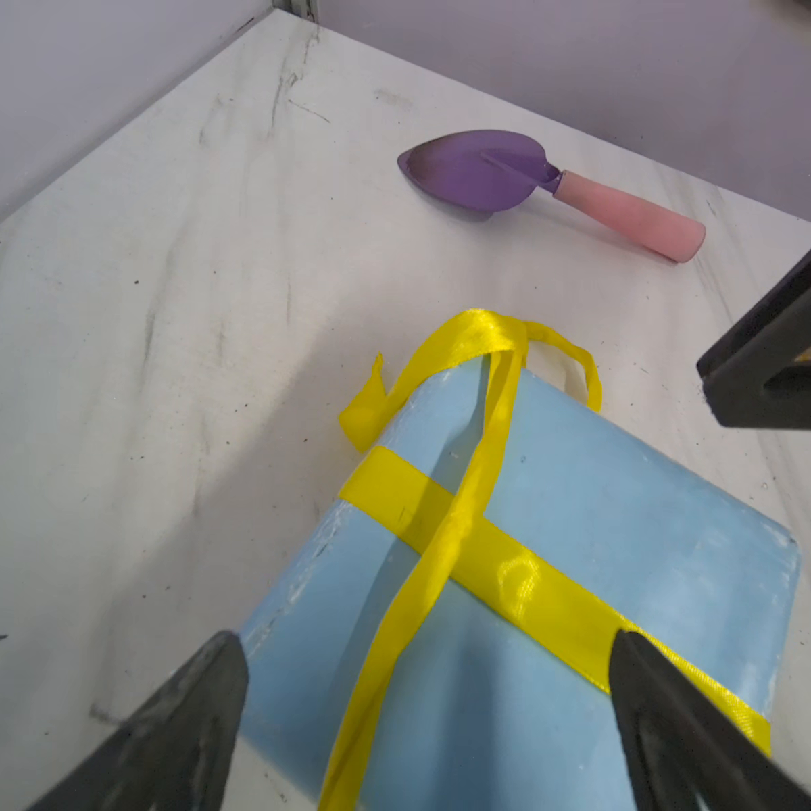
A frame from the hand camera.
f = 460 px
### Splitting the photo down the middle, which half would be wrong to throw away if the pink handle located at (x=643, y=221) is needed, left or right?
right

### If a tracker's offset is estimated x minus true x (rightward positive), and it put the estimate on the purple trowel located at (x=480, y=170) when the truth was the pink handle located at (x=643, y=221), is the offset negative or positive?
negative

